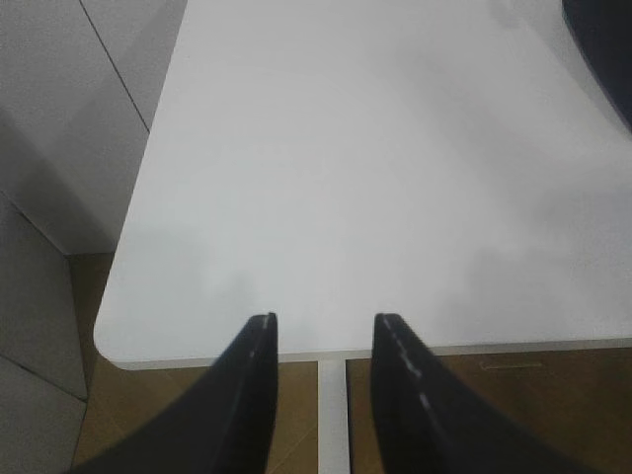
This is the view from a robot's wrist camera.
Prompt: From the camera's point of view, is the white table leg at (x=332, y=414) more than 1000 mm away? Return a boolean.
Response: False

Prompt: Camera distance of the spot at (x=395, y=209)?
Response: Around 403 mm.

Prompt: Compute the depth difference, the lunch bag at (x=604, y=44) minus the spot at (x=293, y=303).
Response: Around 110 mm.

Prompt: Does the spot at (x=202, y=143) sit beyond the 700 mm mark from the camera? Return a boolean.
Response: False

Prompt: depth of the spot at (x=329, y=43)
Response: Around 553 mm.

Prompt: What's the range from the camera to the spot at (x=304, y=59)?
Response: Around 539 mm.

